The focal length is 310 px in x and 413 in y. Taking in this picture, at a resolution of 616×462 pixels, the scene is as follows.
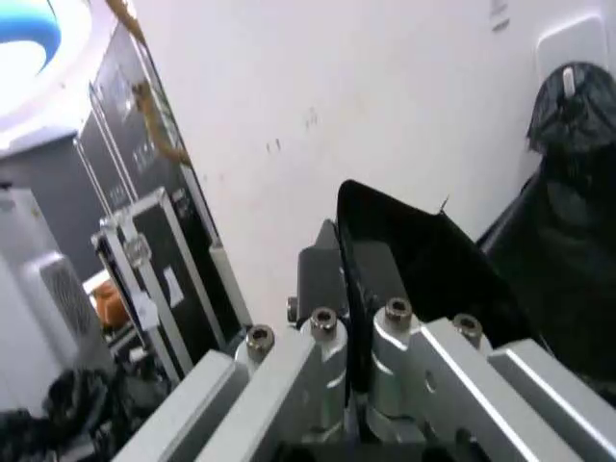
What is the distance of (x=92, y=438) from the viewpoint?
1038mm

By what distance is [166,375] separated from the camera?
3.832 feet

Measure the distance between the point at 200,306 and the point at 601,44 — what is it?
4.042 feet

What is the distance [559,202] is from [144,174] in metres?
1.859

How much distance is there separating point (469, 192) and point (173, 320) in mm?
1092

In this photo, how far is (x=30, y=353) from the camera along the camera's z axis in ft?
4.266

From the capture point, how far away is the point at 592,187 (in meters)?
0.300

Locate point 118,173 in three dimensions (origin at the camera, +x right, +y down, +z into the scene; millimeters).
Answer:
(-1183, -283, 1987)

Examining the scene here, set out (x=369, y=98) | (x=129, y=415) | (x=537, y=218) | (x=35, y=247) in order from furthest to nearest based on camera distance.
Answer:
(x=35, y=247), (x=129, y=415), (x=369, y=98), (x=537, y=218)

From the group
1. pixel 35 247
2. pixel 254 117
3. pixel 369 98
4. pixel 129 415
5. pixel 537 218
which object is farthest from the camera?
pixel 35 247

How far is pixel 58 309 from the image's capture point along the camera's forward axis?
1.419 meters

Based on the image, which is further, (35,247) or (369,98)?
(35,247)

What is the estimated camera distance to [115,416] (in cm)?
108.9

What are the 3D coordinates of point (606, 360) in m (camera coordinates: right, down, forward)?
(0.331, 0.105, 0.338)

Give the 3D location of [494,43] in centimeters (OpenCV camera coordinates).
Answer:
(20.8, -15.5, 33.8)

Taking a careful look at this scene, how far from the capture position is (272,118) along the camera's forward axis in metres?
0.587

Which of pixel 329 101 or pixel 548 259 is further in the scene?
pixel 329 101

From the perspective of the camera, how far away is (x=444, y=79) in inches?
15.02

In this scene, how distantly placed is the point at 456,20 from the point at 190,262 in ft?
3.651

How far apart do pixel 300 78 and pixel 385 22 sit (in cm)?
16.0

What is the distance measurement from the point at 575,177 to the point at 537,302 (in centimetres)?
11.7

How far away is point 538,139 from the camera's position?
0.309 metres

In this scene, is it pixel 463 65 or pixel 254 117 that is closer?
pixel 463 65
